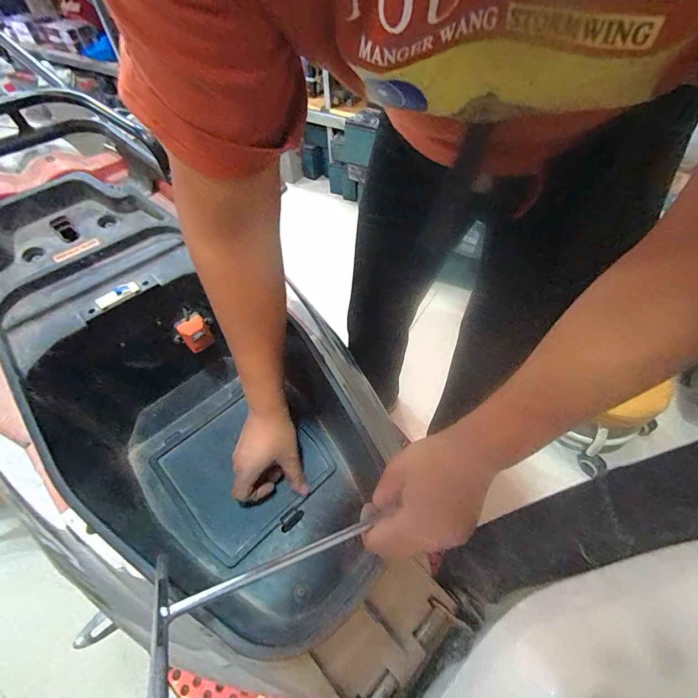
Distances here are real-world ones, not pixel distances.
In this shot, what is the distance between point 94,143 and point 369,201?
421 mm

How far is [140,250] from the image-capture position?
1.442 feet

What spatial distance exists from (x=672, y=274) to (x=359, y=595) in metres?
0.320

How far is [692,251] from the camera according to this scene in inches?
8.65

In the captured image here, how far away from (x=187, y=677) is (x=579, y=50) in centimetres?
72.7

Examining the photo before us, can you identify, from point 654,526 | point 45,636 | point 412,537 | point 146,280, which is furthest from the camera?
point 45,636

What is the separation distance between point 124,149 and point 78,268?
214 millimetres

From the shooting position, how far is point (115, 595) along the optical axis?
13.82 inches

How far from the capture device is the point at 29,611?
83.5cm

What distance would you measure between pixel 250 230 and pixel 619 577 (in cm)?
33.3

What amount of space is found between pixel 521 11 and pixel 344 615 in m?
0.397

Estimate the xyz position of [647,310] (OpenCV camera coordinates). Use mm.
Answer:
(195, -25, 234)

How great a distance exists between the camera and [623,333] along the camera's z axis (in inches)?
9.52

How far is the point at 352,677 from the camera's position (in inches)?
10.53

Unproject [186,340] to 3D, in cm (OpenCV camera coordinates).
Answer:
(-21.5, -1.1, 47.4)

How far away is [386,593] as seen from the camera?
0.292 metres

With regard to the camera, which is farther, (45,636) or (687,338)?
(45,636)

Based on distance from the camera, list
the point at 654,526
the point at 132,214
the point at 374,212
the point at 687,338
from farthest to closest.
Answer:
the point at 374,212 → the point at 132,214 → the point at 687,338 → the point at 654,526

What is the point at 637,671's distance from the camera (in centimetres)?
17.0

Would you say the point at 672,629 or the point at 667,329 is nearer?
the point at 672,629

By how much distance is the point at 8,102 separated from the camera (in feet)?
1.479

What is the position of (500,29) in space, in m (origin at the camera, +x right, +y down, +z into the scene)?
(0.078, -0.165, 0.185)

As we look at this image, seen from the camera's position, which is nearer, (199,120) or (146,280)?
(199,120)
